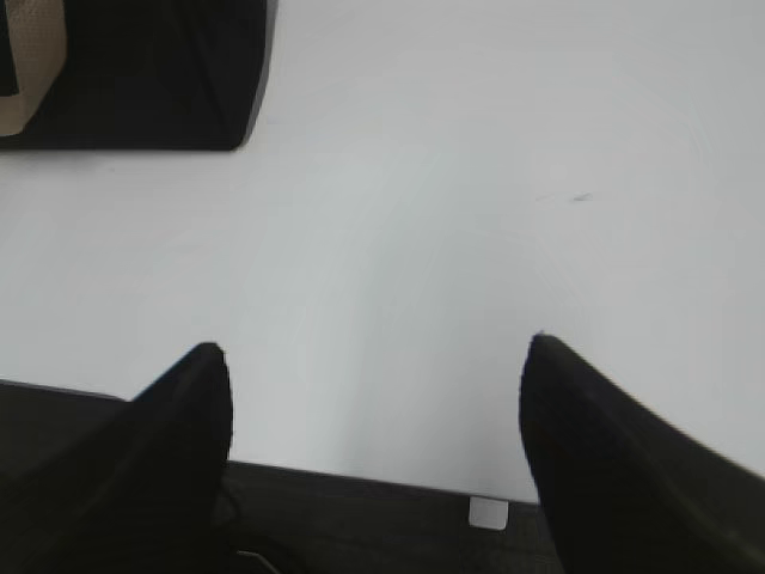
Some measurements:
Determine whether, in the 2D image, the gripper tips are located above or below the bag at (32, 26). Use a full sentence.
The gripper tips appear below the bag at (32, 26) in the 2D image.
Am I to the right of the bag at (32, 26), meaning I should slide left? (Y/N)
Y
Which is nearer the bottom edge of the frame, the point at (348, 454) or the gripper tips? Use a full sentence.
The point at (348, 454) is nearer the bottom of the frame than the gripper tips.
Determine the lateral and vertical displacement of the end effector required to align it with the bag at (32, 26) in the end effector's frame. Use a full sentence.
The sideways and vertical offset from the gripper's axis to the bag at (32, 26) is 17.3 centimeters to the left and 5.9 centimeters up.
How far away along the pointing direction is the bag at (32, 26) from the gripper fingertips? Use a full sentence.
Moving straight along its axis, the tool tip reaches the level of the bag at (32, 26) after 23.1 centimeters.
